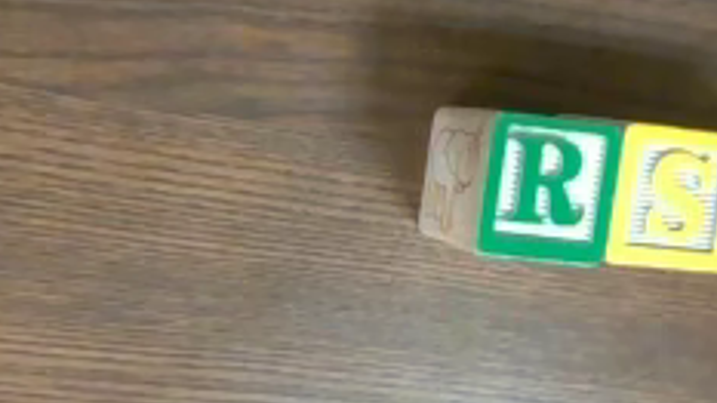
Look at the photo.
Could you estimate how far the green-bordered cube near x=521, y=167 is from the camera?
It's about 205 mm away.

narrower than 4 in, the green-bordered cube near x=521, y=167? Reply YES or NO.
YES

